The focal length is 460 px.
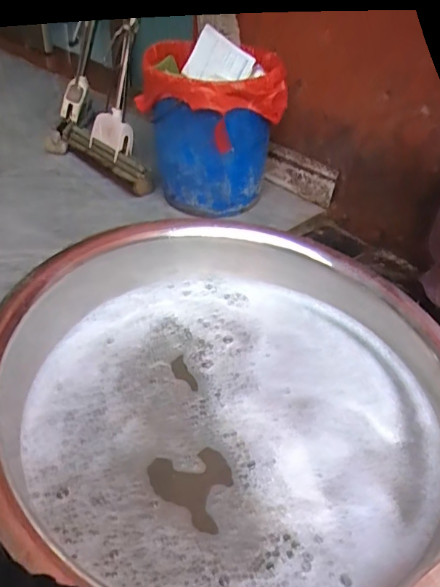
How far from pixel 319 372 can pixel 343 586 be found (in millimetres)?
284

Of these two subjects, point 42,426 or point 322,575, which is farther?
point 42,426

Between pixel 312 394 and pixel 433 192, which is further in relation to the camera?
pixel 433 192

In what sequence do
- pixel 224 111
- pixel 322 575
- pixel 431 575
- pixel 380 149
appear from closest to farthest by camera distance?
1. pixel 431 575
2. pixel 322 575
3. pixel 224 111
4. pixel 380 149

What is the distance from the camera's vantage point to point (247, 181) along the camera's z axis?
3.635ft

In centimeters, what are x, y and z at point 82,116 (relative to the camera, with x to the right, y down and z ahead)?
(-40.8, -52.4, 136.4)

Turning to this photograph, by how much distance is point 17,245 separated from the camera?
1.059 metres

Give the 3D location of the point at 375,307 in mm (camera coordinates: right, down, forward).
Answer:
(249, 23, 737)

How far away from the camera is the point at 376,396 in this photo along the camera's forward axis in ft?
2.092

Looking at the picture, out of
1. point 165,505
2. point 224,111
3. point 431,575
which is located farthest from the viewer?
point 224,111

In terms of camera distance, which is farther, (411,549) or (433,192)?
(433,192)

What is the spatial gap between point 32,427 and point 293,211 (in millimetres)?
822

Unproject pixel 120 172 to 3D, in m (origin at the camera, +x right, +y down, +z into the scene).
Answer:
(-0.271, -0.331, 1.259)

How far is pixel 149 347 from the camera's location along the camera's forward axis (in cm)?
67.7

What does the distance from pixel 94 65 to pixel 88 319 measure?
837 millimetres

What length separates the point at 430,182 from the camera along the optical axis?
39.87 inches

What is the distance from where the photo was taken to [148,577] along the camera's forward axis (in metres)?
0.436

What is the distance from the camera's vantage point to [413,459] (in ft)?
1.839

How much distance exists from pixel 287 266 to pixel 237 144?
35.7cm

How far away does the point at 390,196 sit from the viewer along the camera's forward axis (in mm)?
1094

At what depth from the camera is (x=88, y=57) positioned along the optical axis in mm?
1196

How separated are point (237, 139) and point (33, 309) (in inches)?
24.36

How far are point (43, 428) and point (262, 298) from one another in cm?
39.7
